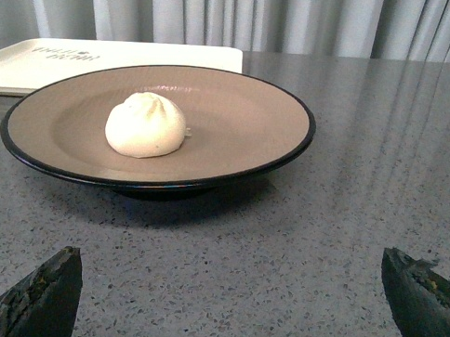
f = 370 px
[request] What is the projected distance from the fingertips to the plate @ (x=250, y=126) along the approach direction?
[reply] 20.1 centimetres
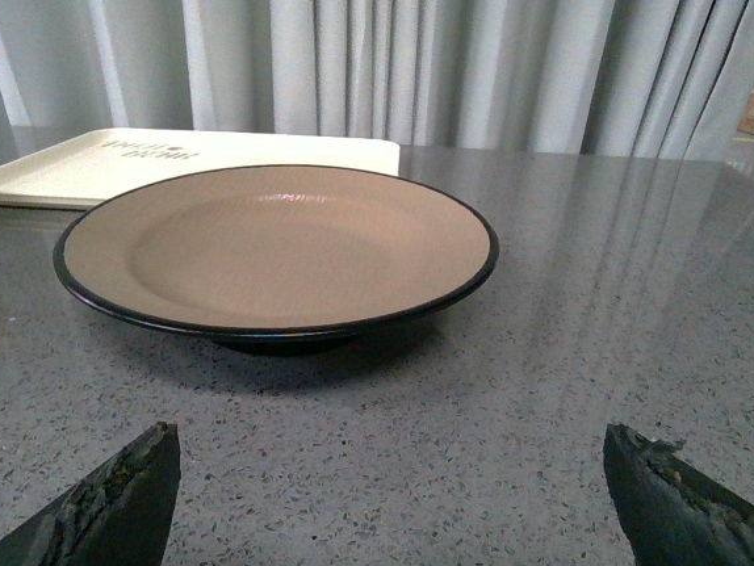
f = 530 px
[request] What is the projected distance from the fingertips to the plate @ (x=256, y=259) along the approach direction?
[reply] 21.3 centimetres
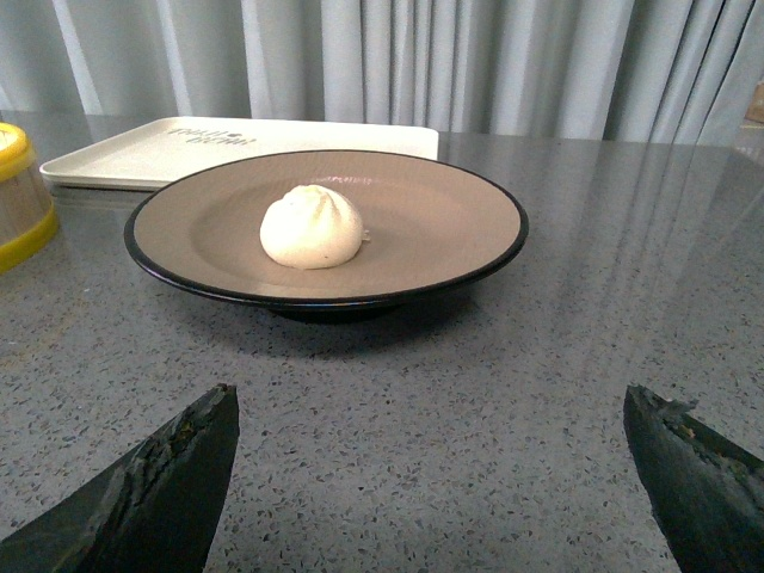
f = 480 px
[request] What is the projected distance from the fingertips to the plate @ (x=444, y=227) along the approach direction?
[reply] 20.4 centimetres
